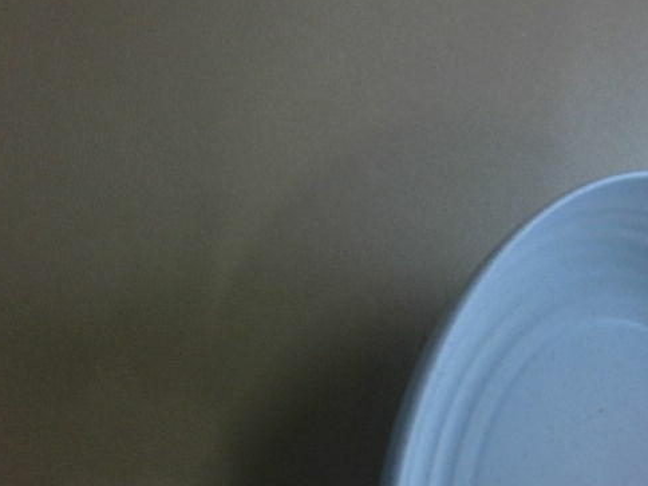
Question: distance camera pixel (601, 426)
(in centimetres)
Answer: 21.6 cm

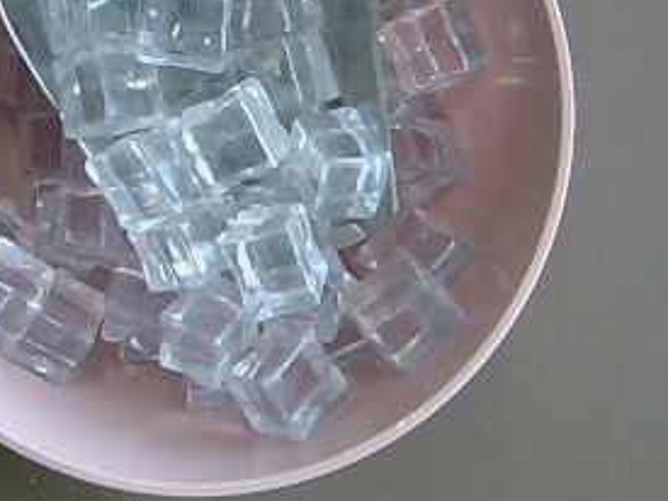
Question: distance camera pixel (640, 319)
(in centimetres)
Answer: 40.9 cm

